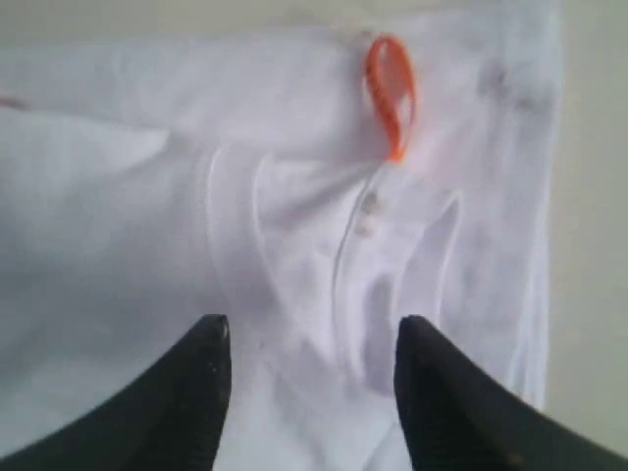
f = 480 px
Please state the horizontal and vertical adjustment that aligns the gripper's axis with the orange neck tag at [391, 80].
3.3 cm to the right; 5.5 cm up.

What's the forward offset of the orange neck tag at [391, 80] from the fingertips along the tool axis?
10.1 cm.

